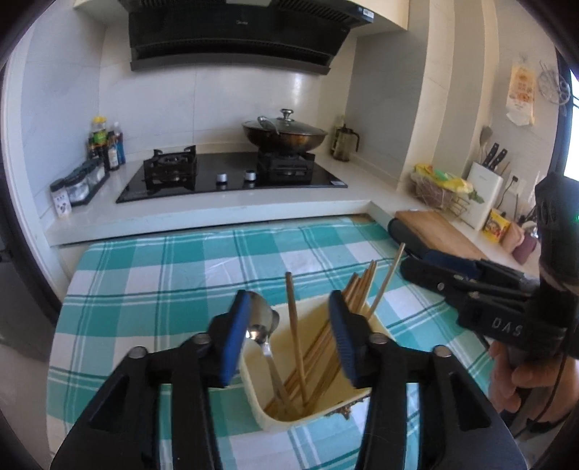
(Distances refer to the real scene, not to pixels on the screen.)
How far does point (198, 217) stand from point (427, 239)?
0.577 metres

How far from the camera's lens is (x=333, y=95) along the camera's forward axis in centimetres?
97.5

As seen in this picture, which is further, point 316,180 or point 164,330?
point 316,180

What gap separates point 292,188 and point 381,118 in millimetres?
577

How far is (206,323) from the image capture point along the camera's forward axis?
334 mm

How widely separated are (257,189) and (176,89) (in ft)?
2.123

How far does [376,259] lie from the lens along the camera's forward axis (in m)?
0.530

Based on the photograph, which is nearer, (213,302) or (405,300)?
(213,302)

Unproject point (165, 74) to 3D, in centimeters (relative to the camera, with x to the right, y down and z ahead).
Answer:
(-52.6, -71.0, 65.4)

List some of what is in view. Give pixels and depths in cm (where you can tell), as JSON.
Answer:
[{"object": "desk", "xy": [144, 282], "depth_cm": 37.6}, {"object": "tub", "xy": [356, 396]}]

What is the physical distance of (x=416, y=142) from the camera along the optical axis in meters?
0.720

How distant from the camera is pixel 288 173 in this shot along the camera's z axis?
2.503ft

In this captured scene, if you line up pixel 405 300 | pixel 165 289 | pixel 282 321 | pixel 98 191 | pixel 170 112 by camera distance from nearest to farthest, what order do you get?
pixel 282 321 → pixel 165 289 → pixel 405 300 → pixel 98 191 → pixel 170 112

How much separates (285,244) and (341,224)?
0.198m

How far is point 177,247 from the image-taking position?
47.3 centimetres

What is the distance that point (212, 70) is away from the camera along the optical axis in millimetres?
728

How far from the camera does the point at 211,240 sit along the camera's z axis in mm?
504

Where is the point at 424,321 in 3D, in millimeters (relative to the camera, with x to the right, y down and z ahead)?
(280, 169, 374)
